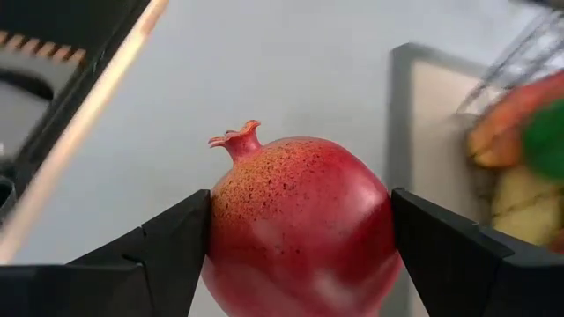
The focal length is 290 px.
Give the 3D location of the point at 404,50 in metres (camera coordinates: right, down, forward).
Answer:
(0.138, -0.117, 0.314)

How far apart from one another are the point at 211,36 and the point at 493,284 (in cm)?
28.5

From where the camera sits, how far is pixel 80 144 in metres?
0.213

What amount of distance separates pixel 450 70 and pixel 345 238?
0.308 meters

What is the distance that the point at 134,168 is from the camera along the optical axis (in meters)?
0.212

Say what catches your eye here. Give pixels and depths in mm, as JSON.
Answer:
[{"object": "red speckled pomegranate", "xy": [300, 230], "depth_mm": 83}]

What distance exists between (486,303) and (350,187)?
0.043m

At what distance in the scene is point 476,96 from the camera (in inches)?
11.88

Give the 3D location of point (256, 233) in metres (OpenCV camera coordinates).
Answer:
(-0.007, 0.023, 0.084)

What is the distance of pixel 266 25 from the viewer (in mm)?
296

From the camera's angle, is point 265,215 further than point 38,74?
No

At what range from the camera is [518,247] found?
63mm

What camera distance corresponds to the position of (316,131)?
0.250 m

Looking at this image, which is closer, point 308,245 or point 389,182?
point 308,245

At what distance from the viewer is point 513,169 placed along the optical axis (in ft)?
0.743

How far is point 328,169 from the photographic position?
92mm

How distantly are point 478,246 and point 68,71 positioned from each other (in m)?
0.294

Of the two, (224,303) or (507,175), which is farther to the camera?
(507,175)
